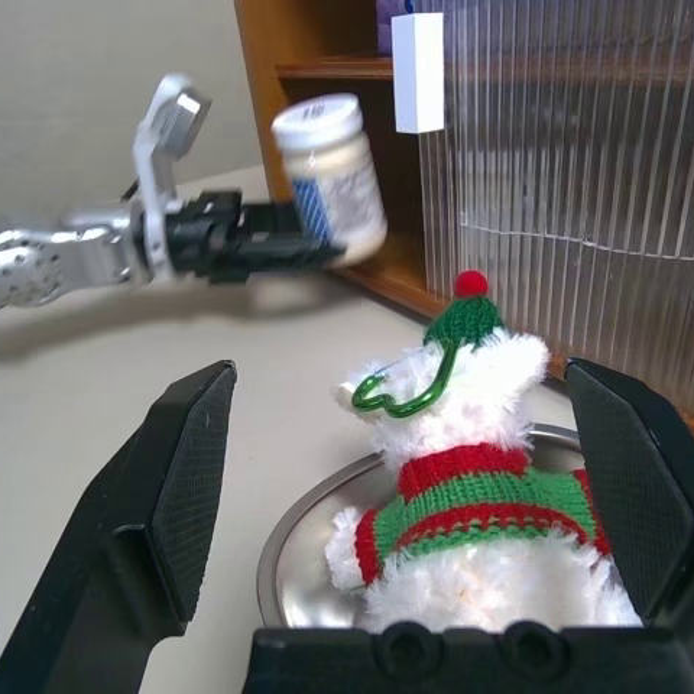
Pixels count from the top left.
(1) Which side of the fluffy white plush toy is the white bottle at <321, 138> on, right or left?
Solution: Left.
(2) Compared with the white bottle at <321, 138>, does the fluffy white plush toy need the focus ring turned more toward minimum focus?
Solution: Yes.
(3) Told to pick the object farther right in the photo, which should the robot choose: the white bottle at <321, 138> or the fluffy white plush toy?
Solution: The fluffy white plush toy.
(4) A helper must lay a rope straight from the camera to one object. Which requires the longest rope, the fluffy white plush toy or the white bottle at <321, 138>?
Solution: The white bottle.
